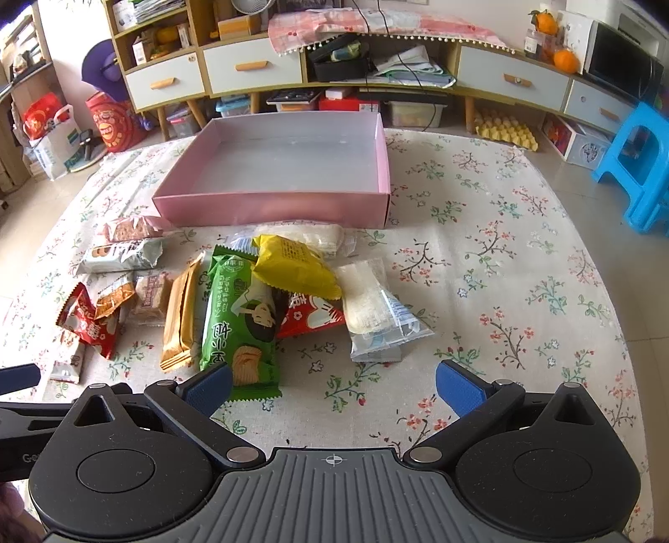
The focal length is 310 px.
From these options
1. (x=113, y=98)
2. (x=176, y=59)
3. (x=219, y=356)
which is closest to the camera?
(x=219, y=356)

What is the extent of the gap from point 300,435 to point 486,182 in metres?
0.360

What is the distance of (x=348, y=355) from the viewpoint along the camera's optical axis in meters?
0.231

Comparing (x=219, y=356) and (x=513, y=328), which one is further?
(x=513, y=328)

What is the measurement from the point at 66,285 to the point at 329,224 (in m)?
0.333

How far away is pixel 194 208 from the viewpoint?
0.294 meters

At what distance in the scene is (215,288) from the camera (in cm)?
20.7

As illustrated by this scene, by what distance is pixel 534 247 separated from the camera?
0.944 ft

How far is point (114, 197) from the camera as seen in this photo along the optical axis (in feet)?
1.235

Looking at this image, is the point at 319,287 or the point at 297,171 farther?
the point at 297,171

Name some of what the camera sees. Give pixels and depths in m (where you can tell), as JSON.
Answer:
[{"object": "gold bar", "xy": [180, 318], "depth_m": 0.216}, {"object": "blue stool", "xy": [640, 163]}, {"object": "empty pink box", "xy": [272, 207], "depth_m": 0.292}, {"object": "green pack", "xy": [238, 318], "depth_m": 0.196}, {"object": "yellow pack", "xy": [293, 267], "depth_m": 0.201}, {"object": "clear-wrapped white pack", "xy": [372, 309]}]

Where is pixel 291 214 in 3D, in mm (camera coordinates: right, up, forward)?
(-43, 72, 299)

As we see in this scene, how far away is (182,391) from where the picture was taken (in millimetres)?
87

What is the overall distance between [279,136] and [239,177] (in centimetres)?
10.4

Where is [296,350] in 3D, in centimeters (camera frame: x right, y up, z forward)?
(-2.9, -4.7, 23.4)

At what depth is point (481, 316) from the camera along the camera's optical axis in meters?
0.244

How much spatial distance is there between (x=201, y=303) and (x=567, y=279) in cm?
34.7

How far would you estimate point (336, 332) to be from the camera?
0.796ft
